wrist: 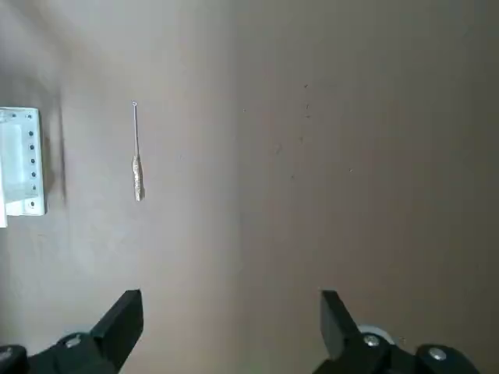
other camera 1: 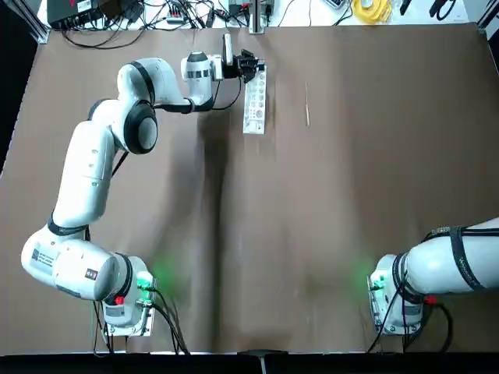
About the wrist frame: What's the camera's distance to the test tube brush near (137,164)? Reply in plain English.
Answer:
Approximately 604 millimetres.
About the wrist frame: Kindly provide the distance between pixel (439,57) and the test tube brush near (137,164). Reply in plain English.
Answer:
Around 603 millimetres.
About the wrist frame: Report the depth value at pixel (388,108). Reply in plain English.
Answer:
Depth: 561 millimetres.
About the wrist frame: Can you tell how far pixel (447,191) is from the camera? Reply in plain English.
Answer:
575 millimetres from the camera.
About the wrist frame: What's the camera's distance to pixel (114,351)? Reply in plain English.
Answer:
Somewhere near 111 millimetres.
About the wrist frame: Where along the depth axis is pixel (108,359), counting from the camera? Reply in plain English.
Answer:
Estimated at 104 millimetres.
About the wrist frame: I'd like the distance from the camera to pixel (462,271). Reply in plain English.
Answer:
594 millimetres from the camera.
